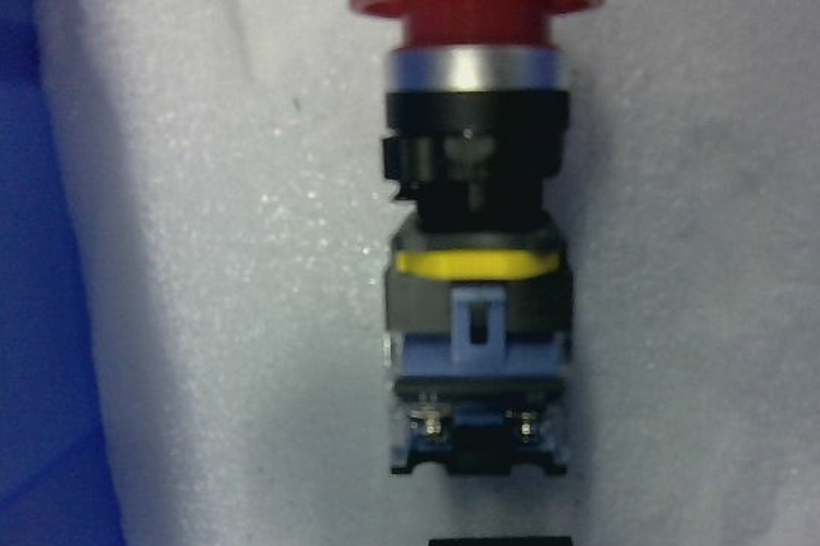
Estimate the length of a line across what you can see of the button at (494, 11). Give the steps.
Actual span ≈ 3.1 cm
Opposite edges: (361, 11), (567, 11)
Span in pixels = 567 − 361 = 206 px
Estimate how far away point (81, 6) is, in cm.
12.6
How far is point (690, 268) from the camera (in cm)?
13.7
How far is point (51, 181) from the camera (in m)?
0.134
